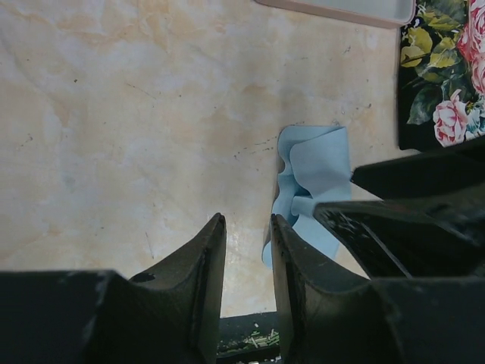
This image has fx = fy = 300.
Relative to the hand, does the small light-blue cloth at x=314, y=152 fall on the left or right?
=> right
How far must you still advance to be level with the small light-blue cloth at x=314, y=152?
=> approx. 9.9 cm
